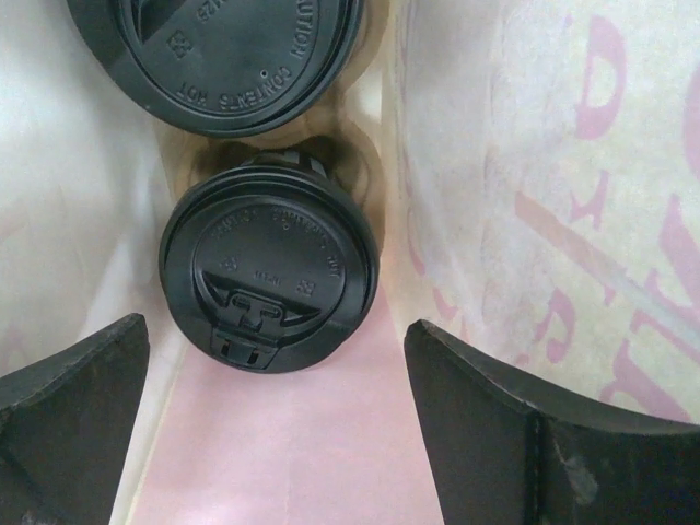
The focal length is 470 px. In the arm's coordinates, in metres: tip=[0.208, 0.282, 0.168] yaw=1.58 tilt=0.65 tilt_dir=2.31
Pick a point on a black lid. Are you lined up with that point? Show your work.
Black lid: at (269, 251)
Spot straight below the gripper: (214, 264)
Error right in the image ≈ 0.020 m
Error up in the image ≈ 0.005 m
Image right, in the arm's axes = (cos(yaw), sin(yaw)) = (cos(1.58), sin(1.58)) = (-0.009, 1.000)
Image up, in the arm's axes = (-sin(yaw), cos(yaw)) = (-1.000, -0.009)
Move = error right · image right + error up · image up = 0.020 · (-0.009, 1.000) + 0.005 · (-1.000, -0.009) = (-0.005, 0.020) m
Target = tip + move = (0.208, 0.282) + (-0.005, 0.020) = (0.203, 0.302) m
Distance to move = √((-0.005)² + 0.020²) = 0.021 m
Lined up (within 0.02 m)? 0.021 ≥ 0.02, so no
